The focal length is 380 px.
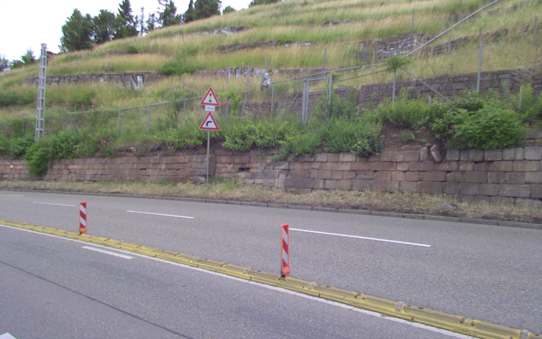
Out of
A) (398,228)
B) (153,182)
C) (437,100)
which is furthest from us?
(153,182)

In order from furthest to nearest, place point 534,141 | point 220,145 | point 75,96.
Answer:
point 75,96, point 220,145, point 534,141

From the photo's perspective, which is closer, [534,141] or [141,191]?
[534,141]

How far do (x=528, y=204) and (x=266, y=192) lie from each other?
24.5ft

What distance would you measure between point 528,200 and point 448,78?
5.42 m

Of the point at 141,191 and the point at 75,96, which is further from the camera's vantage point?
the point at 75,96

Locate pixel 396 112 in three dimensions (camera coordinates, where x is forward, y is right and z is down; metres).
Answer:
(11.84, 3.88, -1.71)

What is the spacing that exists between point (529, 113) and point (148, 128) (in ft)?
50.1

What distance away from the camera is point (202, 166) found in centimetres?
1558

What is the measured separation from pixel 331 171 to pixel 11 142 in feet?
72.6

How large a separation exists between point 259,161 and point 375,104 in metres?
5.04

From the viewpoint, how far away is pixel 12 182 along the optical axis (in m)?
23.1

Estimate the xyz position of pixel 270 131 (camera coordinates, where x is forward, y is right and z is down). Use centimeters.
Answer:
(1446, -5, -143)

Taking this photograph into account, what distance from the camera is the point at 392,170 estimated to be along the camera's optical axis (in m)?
11.1

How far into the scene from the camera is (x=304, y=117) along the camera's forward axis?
48.8 ft

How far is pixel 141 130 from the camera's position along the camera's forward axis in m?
20.1

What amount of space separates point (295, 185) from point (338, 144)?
2.06 metres

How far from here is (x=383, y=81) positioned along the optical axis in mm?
15050

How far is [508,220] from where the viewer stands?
8636 millimetres

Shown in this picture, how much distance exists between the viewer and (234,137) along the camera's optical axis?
1535cm

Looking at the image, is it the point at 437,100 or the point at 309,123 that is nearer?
the point at 437,100

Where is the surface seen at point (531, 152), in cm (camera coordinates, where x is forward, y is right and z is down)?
(893, 600, -38)

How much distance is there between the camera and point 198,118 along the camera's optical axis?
58.0 feet
